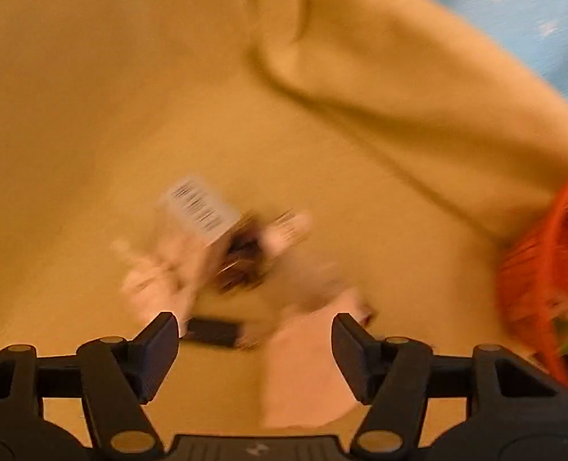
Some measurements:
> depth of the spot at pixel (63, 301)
It's 0.28 m away.
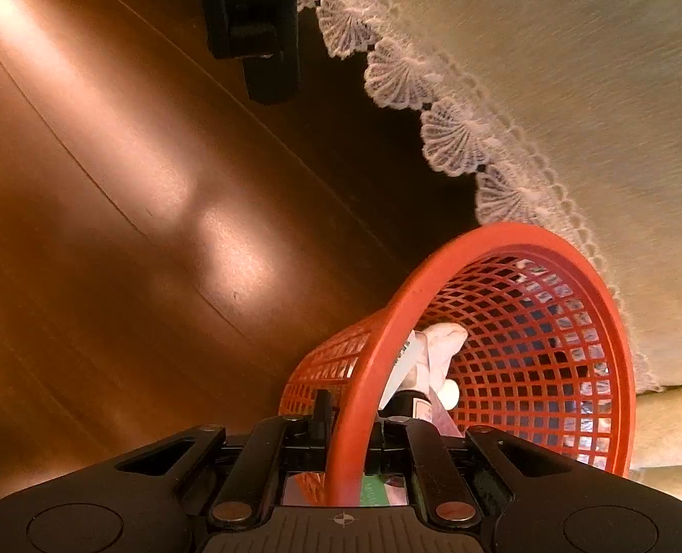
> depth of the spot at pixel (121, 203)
It's 0.24 m away.
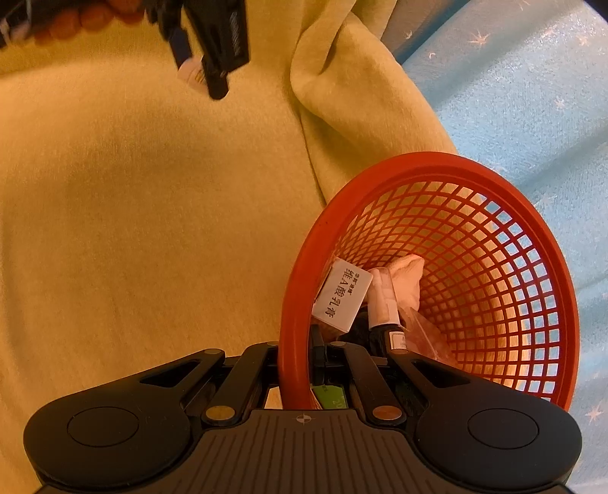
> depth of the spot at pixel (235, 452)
It's 0.04 m away.
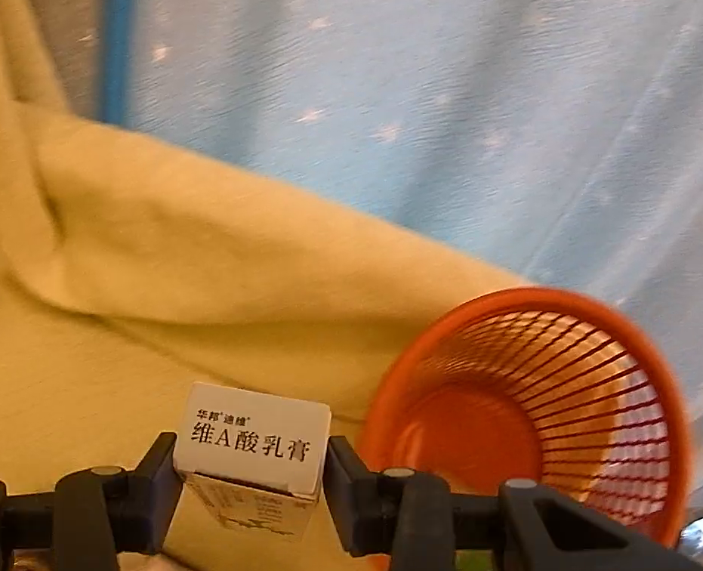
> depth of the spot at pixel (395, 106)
It's 0.43 m away.
